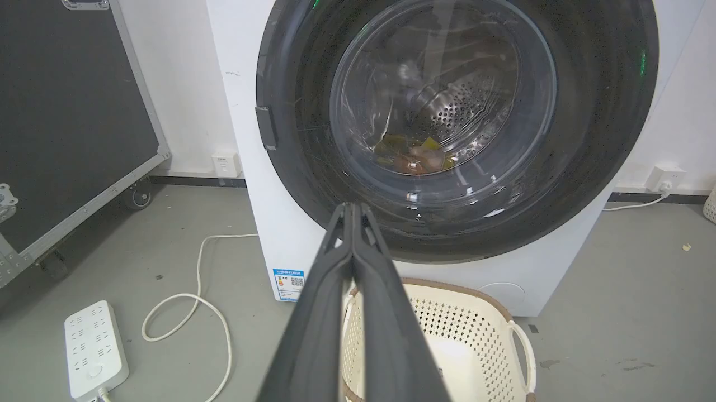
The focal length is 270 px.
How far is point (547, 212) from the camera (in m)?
0.394
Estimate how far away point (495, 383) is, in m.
0.470
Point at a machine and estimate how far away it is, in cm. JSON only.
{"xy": [446, 110], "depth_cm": 41.8}
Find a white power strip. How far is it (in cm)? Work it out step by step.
Pixel: (98, 369)
Opposite edges: (67, 359), (121, 345)
Apparent size = √((121 − 67)² + (359 − 345)²) = 56 px
Real size ≈ 11.1 cm
Distance from the camera = focal length × real size ÷ apparent size = 270 × 11.1 ÷ 56 = 53.5 cm
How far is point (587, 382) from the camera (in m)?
0.520
